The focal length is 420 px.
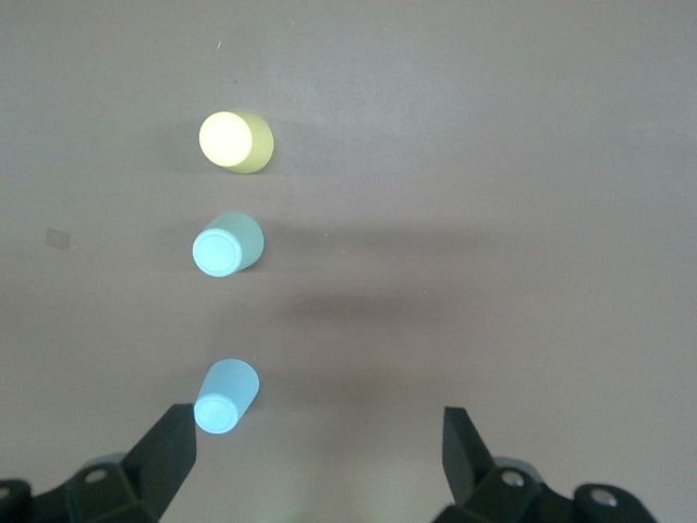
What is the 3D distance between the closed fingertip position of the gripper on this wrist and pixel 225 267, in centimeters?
34.5

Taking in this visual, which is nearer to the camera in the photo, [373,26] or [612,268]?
[373,26]

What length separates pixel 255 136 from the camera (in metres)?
0.463

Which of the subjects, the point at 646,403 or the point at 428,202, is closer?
the point at 428,202

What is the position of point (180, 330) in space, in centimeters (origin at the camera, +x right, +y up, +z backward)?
(-23.8, -9.4, -58.5)

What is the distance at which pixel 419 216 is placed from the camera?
0.549 m

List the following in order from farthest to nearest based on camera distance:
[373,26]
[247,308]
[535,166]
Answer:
[247,308], [535,166], [373,26]

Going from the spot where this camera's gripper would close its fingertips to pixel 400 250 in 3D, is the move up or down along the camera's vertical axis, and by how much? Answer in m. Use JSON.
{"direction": "up", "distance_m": 0.077}

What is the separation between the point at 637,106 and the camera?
519 mm

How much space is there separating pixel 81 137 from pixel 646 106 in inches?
27.78

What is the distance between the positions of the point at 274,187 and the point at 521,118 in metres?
0.320

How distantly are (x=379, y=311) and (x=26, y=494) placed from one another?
0.476 m

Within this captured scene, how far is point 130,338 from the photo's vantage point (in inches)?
23.09

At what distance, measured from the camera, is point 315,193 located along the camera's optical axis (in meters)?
0.541

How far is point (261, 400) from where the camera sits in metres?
0.613

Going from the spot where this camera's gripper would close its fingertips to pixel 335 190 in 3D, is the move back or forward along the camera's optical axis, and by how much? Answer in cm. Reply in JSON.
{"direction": "forward", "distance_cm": 37.6}

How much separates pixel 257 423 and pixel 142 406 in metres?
0.170

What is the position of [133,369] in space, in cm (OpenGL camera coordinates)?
(-31.1, -15.2, -59.8)

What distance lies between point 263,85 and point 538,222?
0.391 meters

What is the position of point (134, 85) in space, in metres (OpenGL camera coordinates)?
(-0.263, 0.216, -0.508)

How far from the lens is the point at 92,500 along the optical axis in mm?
102

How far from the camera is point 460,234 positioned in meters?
0.556

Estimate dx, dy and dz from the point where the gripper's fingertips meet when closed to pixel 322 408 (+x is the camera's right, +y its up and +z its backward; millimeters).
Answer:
(-31, -152, -452)

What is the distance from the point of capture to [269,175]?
535 mm

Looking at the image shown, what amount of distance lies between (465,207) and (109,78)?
1.535 feet

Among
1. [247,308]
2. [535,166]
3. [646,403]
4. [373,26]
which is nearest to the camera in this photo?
[373,26]

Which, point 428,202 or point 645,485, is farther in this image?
point 645,485
